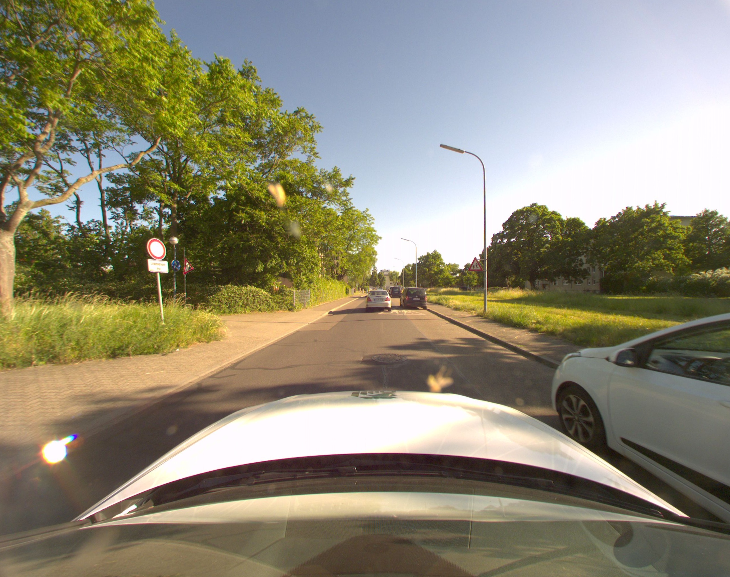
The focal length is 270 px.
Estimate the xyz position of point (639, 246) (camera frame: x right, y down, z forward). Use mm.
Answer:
(38815, -5667, 39408)

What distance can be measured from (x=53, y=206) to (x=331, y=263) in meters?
29.7

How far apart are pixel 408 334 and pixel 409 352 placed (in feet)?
8.95

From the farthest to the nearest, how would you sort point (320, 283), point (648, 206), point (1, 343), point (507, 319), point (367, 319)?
point (648, 206) → point (320, 283) → point (367, 319) → point (507, 319) → point (1, 343)

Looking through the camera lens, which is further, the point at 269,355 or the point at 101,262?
the point at 101,262

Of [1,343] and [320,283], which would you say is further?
[320,283]

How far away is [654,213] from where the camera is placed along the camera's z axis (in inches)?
1552

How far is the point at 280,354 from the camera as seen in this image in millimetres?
6697

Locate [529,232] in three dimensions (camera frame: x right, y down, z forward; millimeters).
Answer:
(28467, -9572, 48925)

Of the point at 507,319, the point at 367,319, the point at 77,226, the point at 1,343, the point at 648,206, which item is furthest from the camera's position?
the point at 648,206

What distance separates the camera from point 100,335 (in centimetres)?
650

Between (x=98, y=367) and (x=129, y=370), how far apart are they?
0.74m

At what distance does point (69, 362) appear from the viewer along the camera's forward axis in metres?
5.70

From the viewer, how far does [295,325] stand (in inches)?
482

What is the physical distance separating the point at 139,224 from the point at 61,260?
170 inches

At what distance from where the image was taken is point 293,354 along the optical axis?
664 cm

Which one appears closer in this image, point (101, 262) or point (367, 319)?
point (367, 319)

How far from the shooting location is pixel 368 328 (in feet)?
34.8

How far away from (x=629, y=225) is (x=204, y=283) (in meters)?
54.1

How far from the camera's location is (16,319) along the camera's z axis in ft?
21.5

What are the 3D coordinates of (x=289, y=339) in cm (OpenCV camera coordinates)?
(-259, 167, 873)

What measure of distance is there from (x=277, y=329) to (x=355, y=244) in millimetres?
37093

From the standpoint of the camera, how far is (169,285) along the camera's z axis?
14548mm
